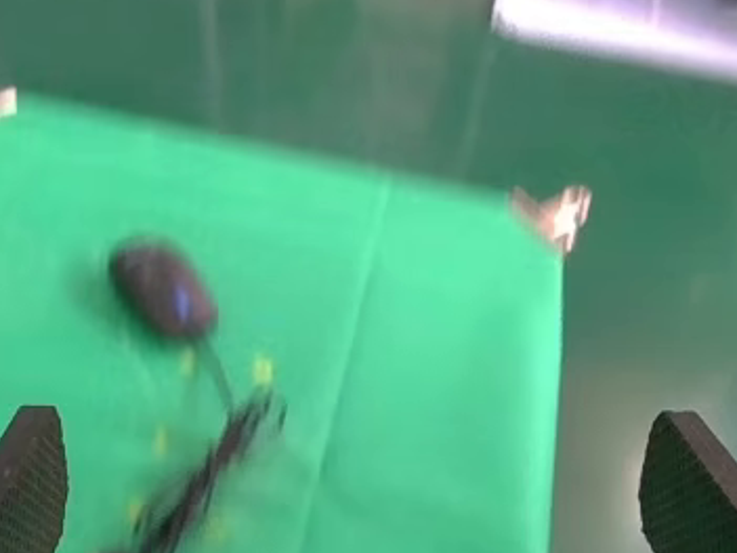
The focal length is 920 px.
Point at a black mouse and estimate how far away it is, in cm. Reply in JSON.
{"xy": [162, 291], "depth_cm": 62.4}
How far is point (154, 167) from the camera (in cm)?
73.5
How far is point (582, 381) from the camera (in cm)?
64.3
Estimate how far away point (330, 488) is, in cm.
57.0
